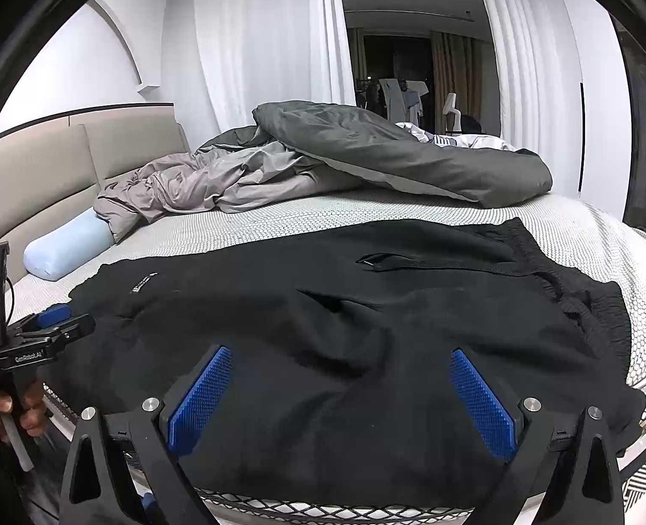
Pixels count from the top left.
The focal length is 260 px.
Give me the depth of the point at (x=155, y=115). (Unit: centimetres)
137.2 centimetres
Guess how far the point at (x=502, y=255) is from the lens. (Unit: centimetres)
26.3 centimetres
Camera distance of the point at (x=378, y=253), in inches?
14.0 inches
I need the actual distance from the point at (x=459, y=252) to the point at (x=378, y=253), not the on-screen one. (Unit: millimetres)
110 millimetres
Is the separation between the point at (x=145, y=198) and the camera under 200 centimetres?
Yep
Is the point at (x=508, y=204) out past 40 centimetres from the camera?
Yep
